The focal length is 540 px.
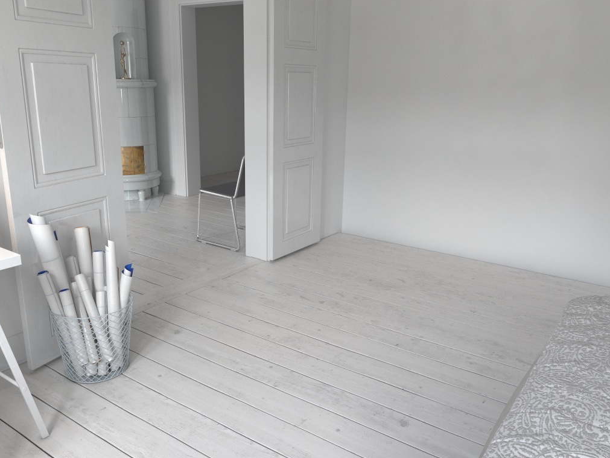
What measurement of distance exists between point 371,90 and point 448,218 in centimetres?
128

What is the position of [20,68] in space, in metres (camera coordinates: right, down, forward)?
(-1.22, -0.69, 2.28)

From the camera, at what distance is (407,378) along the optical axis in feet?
8.54

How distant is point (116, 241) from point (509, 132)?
2.92 m

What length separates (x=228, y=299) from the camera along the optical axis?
11.4 feet

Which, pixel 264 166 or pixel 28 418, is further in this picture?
pixel 264 166

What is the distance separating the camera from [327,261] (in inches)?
167

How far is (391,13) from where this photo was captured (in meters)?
4.37

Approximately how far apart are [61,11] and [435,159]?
2.99m

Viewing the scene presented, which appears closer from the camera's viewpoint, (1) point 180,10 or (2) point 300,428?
(2) point 300,428

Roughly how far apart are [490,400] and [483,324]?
0.81m

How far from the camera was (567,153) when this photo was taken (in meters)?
3.84

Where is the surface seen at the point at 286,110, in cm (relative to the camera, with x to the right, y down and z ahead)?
(-14, -89, 399)

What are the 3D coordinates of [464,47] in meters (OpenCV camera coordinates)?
(1.22, -1.39, 4.10)

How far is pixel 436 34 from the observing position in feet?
13.8

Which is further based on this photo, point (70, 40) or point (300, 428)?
point (70, 40)

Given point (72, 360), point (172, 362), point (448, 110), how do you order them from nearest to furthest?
1. point (72, 360)
2. point (172, 362)
3. point (448, 110)

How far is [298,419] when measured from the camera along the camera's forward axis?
227cm

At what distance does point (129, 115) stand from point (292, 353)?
13.0ft

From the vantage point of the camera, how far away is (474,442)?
216 centimetres

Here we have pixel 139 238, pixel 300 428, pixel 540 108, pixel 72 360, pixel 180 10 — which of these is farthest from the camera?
pixel 180 10

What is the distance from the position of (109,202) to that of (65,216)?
0.28 metres

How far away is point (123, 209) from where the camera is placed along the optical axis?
9.64ft
